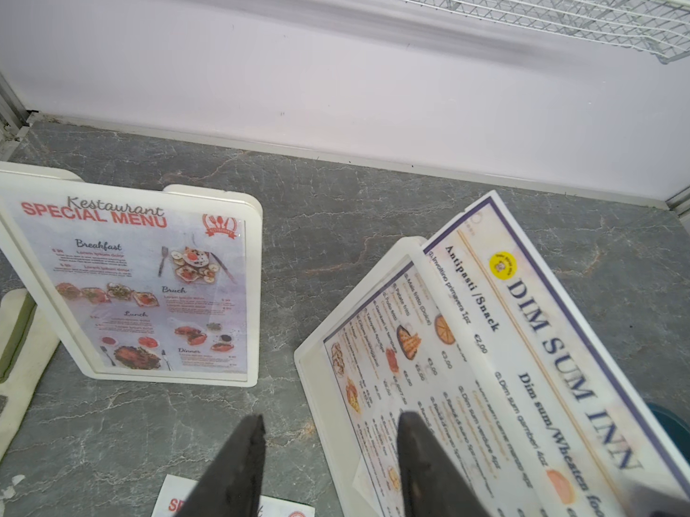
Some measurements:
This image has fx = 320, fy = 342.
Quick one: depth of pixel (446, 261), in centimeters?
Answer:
18.6 centimeters
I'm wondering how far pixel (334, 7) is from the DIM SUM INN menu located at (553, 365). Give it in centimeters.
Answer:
41.6 centimeters
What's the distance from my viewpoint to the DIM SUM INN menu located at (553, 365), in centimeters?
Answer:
15.0 centimeters
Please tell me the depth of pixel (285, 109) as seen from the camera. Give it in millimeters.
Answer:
479 millimeters
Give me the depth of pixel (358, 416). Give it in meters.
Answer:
0.268 meters
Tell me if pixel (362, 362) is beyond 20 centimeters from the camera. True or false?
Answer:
true
